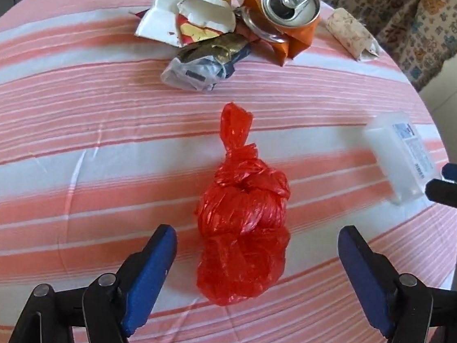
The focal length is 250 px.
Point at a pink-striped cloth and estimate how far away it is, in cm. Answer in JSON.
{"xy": [64, 150], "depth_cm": 12.9}
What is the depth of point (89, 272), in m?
0.10
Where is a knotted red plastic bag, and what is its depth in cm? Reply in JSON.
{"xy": [241, 211], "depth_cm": 11.1}
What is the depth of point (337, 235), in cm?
16.5
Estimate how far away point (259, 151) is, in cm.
17.9
